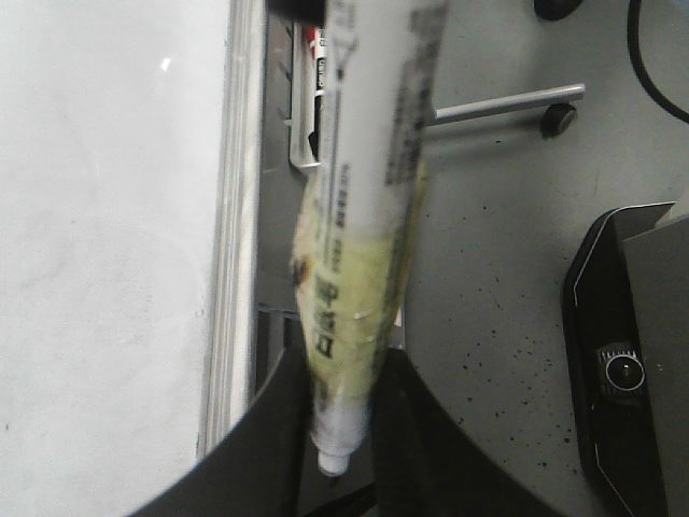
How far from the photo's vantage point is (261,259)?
9.13 inches

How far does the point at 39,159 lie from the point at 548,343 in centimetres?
88.2

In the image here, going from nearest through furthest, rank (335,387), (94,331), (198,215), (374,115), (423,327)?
(374,115), (335,387), (94,331), (198,215), (423,327)

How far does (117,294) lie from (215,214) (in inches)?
2.11

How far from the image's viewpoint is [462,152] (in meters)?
1.042

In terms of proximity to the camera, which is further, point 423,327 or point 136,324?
point 423,327

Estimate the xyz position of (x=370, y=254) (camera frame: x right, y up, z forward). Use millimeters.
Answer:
(4, -2, 74)

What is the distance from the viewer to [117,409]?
0.195m

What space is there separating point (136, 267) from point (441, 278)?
32.74 inches

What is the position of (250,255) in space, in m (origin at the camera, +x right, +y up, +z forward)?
(-0.041, -0.008, 0.231)

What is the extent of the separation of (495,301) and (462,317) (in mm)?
66

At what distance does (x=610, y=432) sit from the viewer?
2.820ft

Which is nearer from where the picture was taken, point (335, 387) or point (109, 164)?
point (335, 387)

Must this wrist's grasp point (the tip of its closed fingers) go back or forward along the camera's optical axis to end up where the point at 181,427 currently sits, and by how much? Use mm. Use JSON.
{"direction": "forward", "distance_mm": 87}

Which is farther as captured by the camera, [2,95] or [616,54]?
[616,54]

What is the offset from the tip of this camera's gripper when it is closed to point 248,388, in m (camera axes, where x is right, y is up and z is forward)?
(-0.039, -0.028, 0.100)

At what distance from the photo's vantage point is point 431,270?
3.302 ft

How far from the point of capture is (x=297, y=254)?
0.092m

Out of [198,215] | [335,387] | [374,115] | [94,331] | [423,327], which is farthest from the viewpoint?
[423,327]

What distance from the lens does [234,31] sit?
269 mm

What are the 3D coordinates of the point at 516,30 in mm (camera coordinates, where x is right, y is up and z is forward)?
(345, 416, 1080)

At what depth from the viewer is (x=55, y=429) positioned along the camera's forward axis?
185mm

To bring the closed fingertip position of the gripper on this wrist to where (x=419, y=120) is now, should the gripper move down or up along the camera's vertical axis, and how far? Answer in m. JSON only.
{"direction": "up", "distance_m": 0.048}

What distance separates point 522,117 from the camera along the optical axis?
40.59 inches

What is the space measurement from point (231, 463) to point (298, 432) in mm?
16

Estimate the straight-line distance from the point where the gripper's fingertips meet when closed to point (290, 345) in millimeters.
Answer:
114

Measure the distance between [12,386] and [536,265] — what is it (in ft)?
2.951
